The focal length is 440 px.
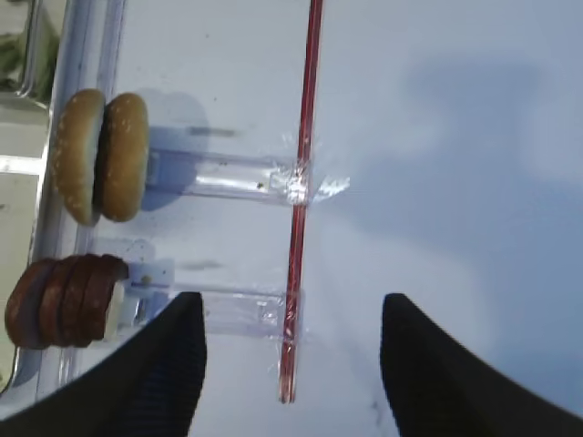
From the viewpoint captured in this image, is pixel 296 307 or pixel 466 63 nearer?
pixel 296 307

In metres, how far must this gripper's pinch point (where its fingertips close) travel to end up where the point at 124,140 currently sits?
0.202

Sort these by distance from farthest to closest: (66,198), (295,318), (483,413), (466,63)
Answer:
(466,63) → (295,318) → (66,198) → (483,413)

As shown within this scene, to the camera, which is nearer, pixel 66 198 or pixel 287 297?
pixel 66 198

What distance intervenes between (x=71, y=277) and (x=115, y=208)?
0.172 feet

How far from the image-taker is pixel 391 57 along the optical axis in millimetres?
374

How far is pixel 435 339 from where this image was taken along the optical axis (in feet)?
0.300

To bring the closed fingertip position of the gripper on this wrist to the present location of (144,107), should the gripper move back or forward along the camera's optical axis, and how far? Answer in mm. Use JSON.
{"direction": "forward", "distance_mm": 170}

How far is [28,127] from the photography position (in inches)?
14.08

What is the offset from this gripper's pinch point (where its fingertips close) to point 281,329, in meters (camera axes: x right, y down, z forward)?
(-0.009, 0.064, 0.228)

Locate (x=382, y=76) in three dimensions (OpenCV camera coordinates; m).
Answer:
(0.073, -0.107, 0.372)

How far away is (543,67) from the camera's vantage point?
0.377m

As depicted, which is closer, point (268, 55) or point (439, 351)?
point (439, 351)

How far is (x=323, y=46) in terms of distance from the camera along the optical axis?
37.4 centimetres

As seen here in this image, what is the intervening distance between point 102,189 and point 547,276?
1.108 feet

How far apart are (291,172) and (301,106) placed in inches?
2.19

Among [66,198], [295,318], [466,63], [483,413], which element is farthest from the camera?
[466,63]

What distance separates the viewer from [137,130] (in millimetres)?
278

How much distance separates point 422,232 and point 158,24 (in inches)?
10.90

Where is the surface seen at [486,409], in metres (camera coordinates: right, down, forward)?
(0.029, 0.031, 0.068)

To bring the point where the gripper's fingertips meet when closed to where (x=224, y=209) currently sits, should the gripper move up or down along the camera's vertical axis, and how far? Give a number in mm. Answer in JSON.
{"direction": "up", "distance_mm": 29}

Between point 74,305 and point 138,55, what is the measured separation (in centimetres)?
20.6

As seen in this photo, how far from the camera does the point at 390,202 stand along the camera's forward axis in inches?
14.21

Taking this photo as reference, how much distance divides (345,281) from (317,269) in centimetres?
2.4

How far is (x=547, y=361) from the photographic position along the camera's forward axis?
0.350 meters

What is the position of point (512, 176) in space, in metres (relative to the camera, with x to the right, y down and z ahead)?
(0.178, -0.023, 0.366)

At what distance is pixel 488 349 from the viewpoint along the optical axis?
1.147ft
